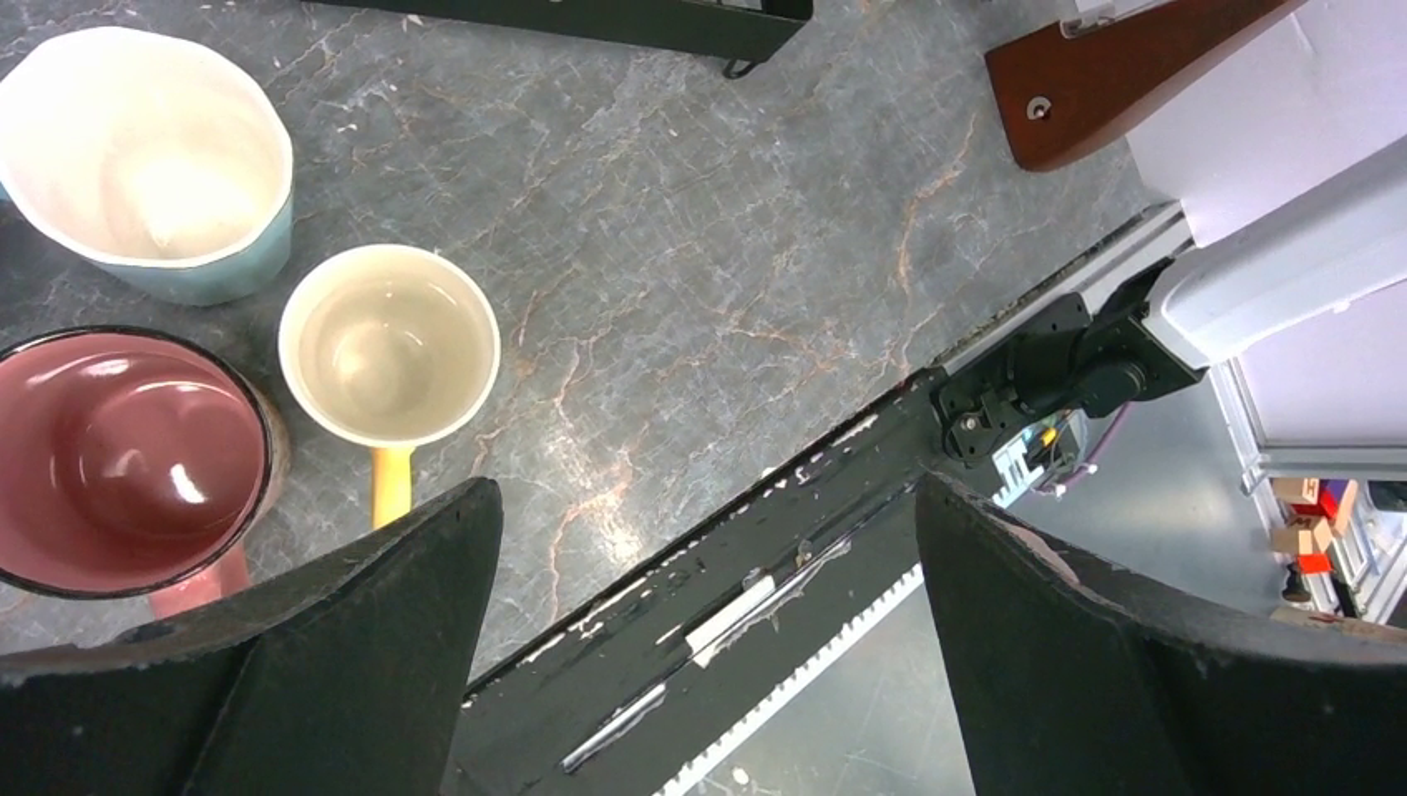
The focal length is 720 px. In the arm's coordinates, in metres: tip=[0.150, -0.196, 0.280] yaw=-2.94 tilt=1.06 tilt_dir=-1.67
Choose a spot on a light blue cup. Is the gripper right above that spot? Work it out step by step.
Light blue cup: at (143, 136)
Spot straight below the gripper: (480, 484)
Offset right in the picture ≈ -0.146 m
Offset up in the picture ≈ 0.144 m
Picture right, in the arm's axes = (cos(yaw), sin(yaw)) = (cos(-2.94), sin(-2.94)) = (-0.980, -0.200)
Picture up, in the arm's axes = (-sin(yaw), cos(yaw)) = (0.200, -0.980)
Move = offset right * picture right + offset up * picture up = -0.146 * (-0.980, -0.200) + 0.144 * (0.200, -0.980) = (0.172, -0.112) m
Goal = tip + move = (0.150, -0.196) + (0.172, -0.112) = (0.322, -0.308) m
Length of the move = sqrt(0.172^2 + (-0.112)^2) = 0.205 m
Lined up (within 0.02 m)? 0.205 >= 0.02, so no
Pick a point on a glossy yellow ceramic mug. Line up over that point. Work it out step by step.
Glossy yellow ceramic mug: at (389, 330)
Spot straight below the gripper: (480, 484)
Offset right in the picture ≈ -0.049 m
Offset up in the picture ≈ 0.078 m
Picture right, in the arm's axes = (cos(yaw), sin(yaw)) = (cos(-2.94), sin(-2.94)) = (-0.980, -0.200)
Picture up, in the arm's axes = (-sin(yaw), cos(yaw)) = (0.200, -0.980)
Move = offset right * picture right + offset up * picture up = -0.049 * (-0.980, -0.200) + 0.078 * (0.200, -0.980) = (0.064, -0.067) m
Goal = tip + move = (0.150, -0.196) + (0.064, -0.067) = (0.214, -0.263) m
Length of the move = sqrt(0.064^2 + (-0.067)^2) = 0.093 m
Lined up before moving (within 0.02 m)? 0.093 >= 0.02, so no
